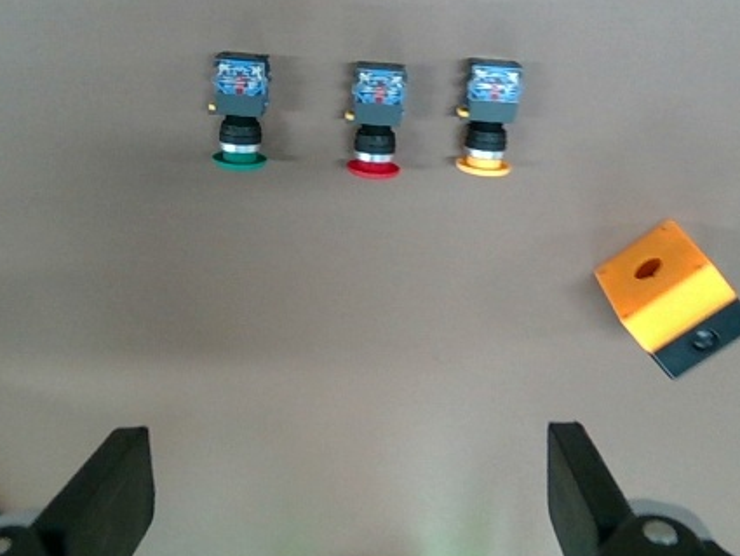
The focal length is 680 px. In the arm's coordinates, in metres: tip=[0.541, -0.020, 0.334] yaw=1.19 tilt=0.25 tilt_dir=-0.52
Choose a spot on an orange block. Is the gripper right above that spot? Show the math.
Orange block: pixel (674, 298)
Going straight down, the gripper lands at: (389, 116)
Gap right in the picture ≈ 0.193 m
Gap up in the picture ≈ -0.116 m
Picture right, in the arm's axes = (cos(yaw), sin(yaw)) = (cos(1.19), sin(1.19)) = (0.372, 0.928)
Picture up, in the arm's axes = (-sin(yaw), cos(yaw)) = (-0.928, 0.372)
Move = gap right * picture right + gap up * picture up = 0.193 * (0.372, 0.928) + (-0.116) * (-0.928, 0.372) = (0.179, 0.136) m
New position = tip + move = (0.541, -0.020) + (0.179, 0.136) = (0.720, 0.116) m
Length of the move = sqrt(0.179^2 + 0.136^2) = 0.225 m
Lined up (within 0.02 m)? 0.225 >= 0.02, so no
